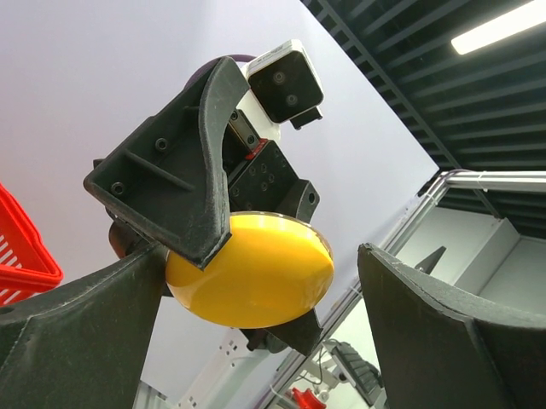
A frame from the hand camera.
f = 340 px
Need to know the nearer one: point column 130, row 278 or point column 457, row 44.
point column 130, row 278
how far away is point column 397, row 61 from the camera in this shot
~2.70 m
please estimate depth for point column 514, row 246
~3.04 m
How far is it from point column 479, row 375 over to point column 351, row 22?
~3.12 m
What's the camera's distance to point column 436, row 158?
~3.19 m
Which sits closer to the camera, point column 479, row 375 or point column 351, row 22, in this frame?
point column 479, row 375
